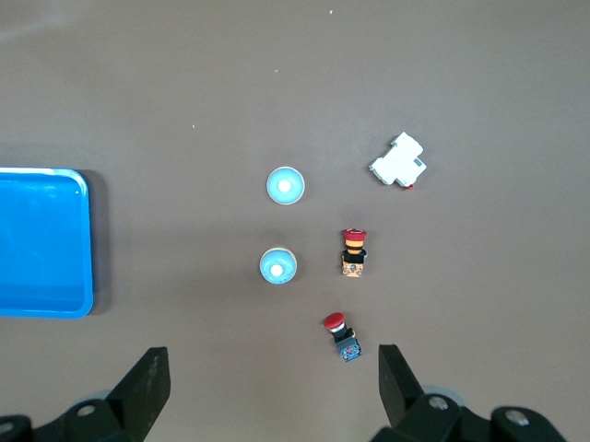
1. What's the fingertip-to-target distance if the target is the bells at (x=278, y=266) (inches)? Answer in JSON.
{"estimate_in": 16.9}
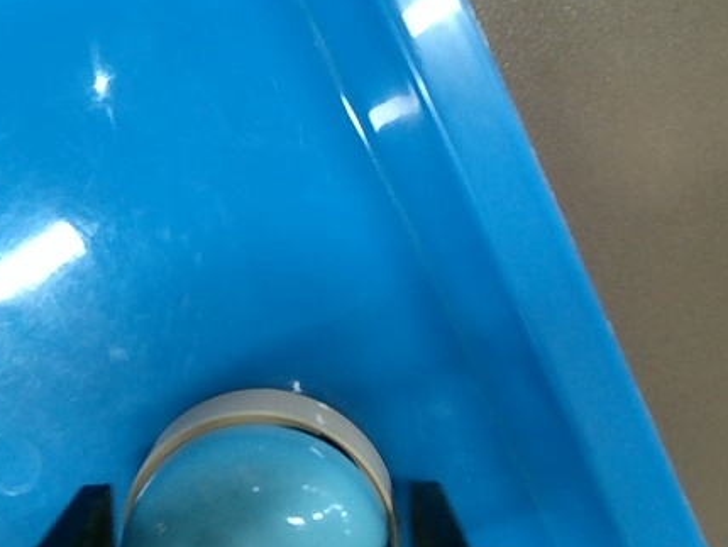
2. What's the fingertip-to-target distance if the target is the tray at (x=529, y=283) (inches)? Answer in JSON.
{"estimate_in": 3.5}
